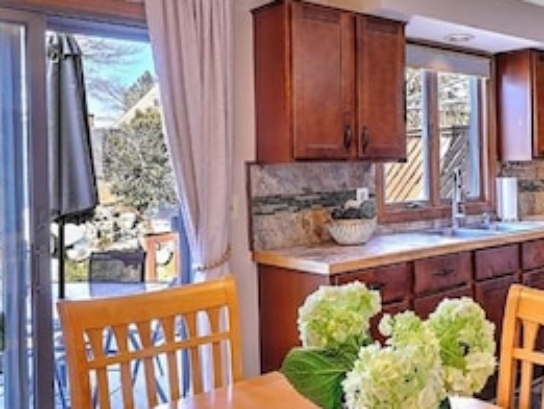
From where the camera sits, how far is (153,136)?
3057 mm

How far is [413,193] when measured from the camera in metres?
4.04

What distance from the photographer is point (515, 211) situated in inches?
163

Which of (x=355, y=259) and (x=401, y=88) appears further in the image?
(x=401, y=88)

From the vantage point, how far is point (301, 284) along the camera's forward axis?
2.94m

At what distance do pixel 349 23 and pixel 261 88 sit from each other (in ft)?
1.78

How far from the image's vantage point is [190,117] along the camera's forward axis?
2.90 meters

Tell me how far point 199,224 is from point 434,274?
1.14m

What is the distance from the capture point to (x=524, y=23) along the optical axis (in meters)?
3.72

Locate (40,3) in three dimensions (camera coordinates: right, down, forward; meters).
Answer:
(-0.85, -0.77, 2.66)

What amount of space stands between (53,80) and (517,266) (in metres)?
2.47

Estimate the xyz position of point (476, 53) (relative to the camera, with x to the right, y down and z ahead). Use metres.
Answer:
(1.39, -1.03, 4.18)

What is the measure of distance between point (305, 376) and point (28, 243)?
1982mm

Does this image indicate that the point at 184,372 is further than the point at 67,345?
Yes

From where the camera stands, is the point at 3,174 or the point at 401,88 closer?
the point at 3,174

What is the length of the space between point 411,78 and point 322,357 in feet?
10.8

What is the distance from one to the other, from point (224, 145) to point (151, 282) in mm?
730

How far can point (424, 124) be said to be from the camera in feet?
13.4

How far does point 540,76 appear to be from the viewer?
13.5ft

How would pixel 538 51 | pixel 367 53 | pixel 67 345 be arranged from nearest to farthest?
pixel 67 345
pixel 367 53
pixel 538 51

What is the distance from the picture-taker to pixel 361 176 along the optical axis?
3.65m

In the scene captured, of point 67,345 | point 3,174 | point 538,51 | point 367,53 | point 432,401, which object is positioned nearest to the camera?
point 432,401

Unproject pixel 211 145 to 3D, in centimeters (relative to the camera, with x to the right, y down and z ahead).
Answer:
(-24, -26, 294)
